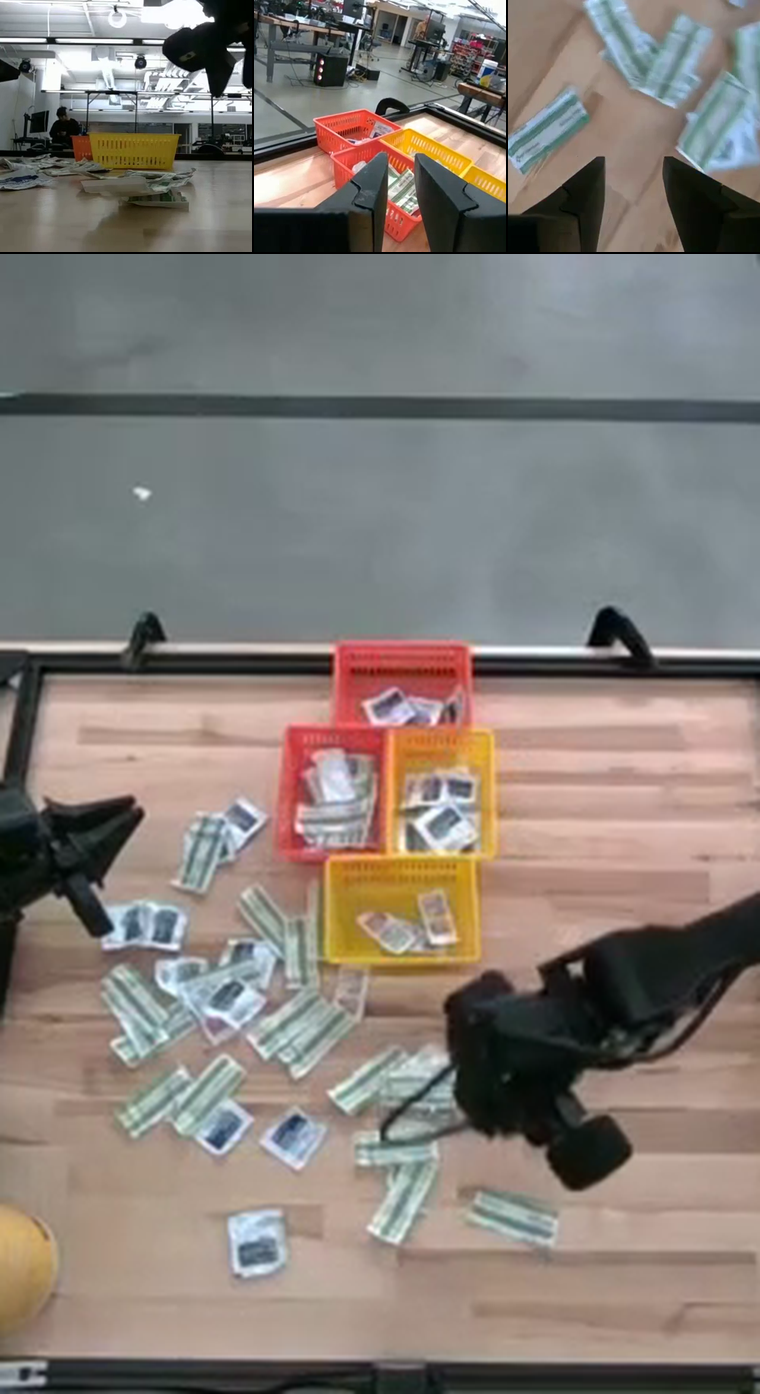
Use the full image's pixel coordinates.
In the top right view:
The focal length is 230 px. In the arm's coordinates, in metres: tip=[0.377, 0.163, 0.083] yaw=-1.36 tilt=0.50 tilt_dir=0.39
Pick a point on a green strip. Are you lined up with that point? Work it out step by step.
Green strip: at (541, 127)
Where the gripper would land: (638, 161)
Offset right in the picture ≈ -0.086 m
Offset up in the picture ≈ 0.030 m
Picture right, in the arm's axes = (cos(yaw), sin(yaw)) = (cos(-1.36), sin(-1.36)) = (0.209, -0.978)
Picture up, in the arm's axes = (-sin(yaw), cos(yaw)) = (0.978, 0.209)
Move = offset right · picture right + offset up · picture up = -0.086 · (0.209, -0.978) + 0.030 · (0.978, 0.209) = (0.011, 0.090) m
Goal = tip + move = (0.377, 0.163) + (0.011, 0.090) = (0.388, 0.253) m
Distance to move = √(0.011² + 0.090²) = 0.091 m
Lined up (within 0.02 m)? 0.091 ≥ 0.02, so no
